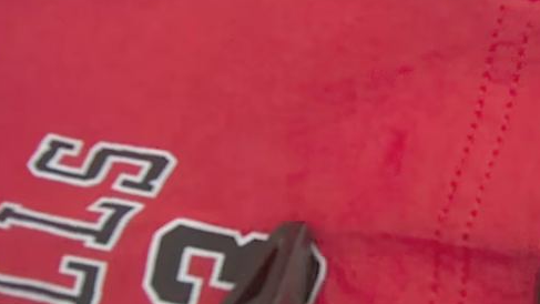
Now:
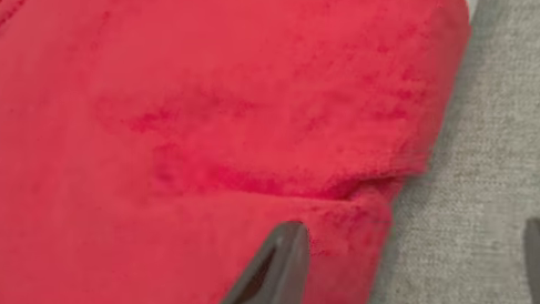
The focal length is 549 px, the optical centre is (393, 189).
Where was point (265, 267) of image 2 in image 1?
on the gripper
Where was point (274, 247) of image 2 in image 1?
on the gripper
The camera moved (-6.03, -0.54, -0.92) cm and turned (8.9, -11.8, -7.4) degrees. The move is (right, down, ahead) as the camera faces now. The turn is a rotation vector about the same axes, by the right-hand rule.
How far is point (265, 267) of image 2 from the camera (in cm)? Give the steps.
Match in image 1: it moves with the camera, so can't triangulate
Depth ≈ 9.1 cm
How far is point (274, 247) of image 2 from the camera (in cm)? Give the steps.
Match in image 1: it moves with the camera, so can't triangulate
Depth ≈ 9.4 cm
